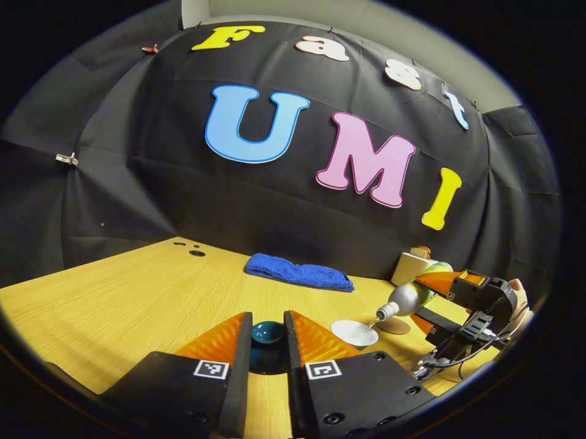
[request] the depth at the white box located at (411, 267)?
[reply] Roughly 69.9cm.
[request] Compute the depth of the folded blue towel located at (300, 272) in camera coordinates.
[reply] Roughly 62.9cm.
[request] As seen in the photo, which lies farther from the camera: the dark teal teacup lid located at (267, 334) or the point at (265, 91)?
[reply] The point at (265, 91).
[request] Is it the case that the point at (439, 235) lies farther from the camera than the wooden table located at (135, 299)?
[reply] Yes.
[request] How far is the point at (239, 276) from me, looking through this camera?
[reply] Roughly 50.9cm.
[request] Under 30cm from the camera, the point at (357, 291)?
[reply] No.
